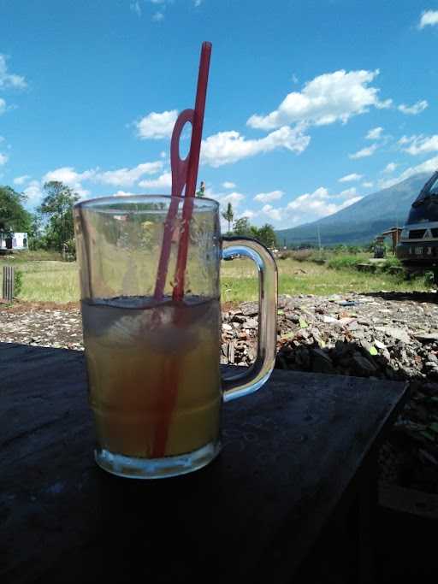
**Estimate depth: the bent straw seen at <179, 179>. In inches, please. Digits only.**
14.1

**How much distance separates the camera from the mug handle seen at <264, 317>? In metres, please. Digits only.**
0.375

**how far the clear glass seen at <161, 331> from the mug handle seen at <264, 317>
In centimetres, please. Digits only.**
5.6

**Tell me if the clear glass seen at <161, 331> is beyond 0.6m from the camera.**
no

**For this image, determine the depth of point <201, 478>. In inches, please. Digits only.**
13.9

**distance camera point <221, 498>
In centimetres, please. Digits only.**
34.5

